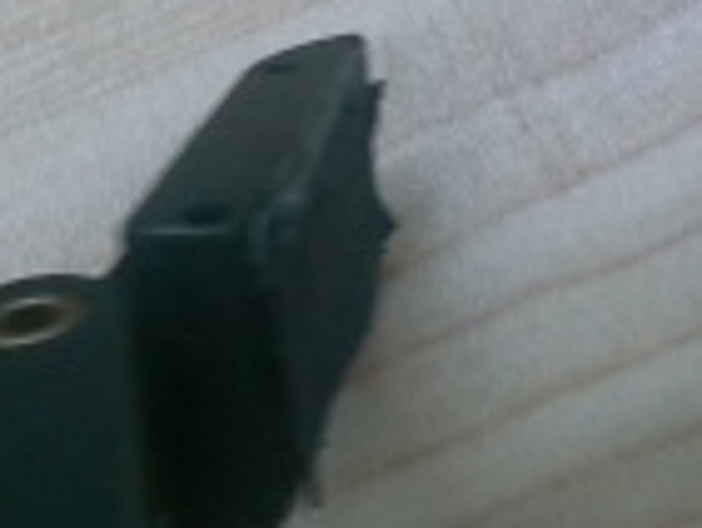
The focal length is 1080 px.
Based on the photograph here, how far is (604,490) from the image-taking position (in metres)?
0.099

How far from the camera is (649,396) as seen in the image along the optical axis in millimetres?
100

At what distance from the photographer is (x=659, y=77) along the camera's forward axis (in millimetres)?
108

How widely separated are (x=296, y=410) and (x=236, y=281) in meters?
0.011

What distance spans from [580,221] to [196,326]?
46 millimetres

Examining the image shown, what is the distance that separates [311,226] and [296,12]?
0.155 feet

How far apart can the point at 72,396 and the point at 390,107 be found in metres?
0.055

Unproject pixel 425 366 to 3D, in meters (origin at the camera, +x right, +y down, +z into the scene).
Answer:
(0.007, 0.010, 0.105)

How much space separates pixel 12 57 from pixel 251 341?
0.208 feet

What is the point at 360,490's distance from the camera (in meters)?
0.103

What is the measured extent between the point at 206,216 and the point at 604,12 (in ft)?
0.186

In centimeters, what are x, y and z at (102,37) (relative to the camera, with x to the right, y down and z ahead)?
(-2.6, -2.4, 12.1)

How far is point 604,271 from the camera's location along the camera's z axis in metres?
0.104

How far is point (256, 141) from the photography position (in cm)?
8.1

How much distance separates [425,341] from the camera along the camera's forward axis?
0.106 m

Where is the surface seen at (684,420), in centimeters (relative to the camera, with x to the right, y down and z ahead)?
(3.1, 1.5, 9.9)

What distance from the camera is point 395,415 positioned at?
104mm

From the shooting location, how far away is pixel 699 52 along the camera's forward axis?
108 mm
